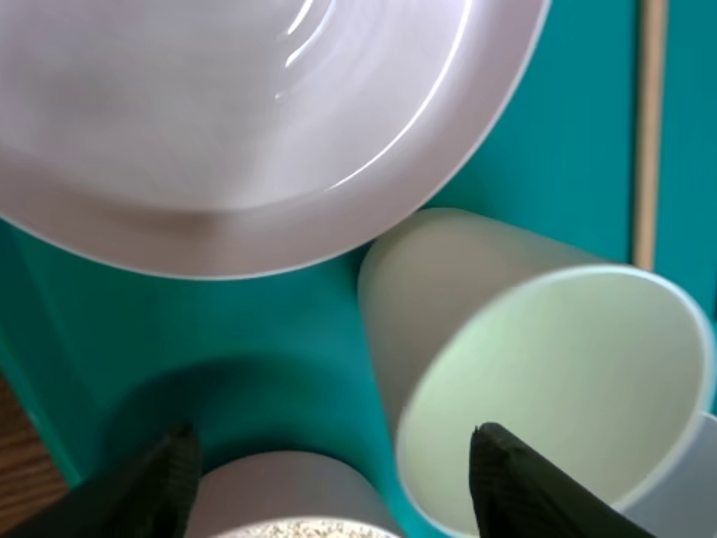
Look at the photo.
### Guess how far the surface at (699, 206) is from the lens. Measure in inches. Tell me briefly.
That's 8.0 inches.

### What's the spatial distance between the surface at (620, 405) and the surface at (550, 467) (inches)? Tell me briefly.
It comes to 2.8 inches.

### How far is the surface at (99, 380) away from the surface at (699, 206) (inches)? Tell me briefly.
About 9.7 inches, straight-line.

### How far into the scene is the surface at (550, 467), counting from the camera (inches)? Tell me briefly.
Looks like 2.9 inches.

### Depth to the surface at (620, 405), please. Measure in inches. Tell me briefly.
5.2 inches from the camera.

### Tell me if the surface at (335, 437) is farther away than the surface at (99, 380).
Yes.

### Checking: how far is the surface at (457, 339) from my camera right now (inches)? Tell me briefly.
It's about 3.8 inches away.

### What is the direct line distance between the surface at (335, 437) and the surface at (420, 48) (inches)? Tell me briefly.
Just about 6.1 inches.

